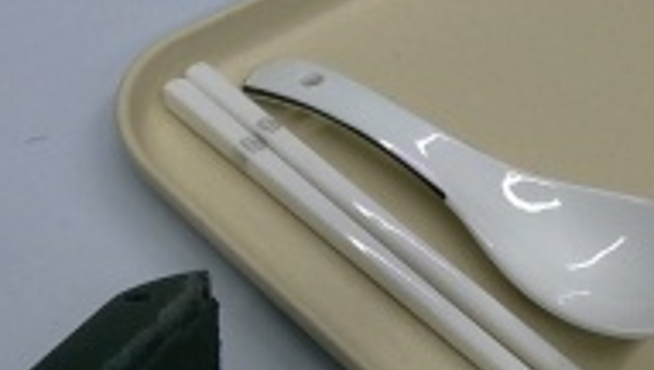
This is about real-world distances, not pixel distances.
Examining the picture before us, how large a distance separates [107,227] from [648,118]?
15.4cm

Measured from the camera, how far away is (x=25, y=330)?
168 millimetres

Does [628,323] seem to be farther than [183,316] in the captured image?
Yes

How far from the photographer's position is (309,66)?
0.696 feet

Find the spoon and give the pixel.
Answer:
(573, 244)

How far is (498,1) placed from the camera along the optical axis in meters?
0.25

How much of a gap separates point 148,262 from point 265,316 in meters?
0.03

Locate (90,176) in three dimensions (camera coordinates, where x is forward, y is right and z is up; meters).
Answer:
(0.197, -0.058, 0.001)

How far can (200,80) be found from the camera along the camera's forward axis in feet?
0.69

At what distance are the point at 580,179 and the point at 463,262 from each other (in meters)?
0.04

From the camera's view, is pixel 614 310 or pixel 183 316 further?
pixel 614 310

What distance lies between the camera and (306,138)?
0.672 feet

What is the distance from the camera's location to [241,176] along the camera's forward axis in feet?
0.64

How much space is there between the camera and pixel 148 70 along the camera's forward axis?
0.21 meters

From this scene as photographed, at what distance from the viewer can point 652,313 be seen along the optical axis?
0.16 meters

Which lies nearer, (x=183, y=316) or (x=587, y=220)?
(x=183, y=316)

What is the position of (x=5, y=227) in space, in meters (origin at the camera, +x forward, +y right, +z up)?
(0.186, -0.074, -0.011)
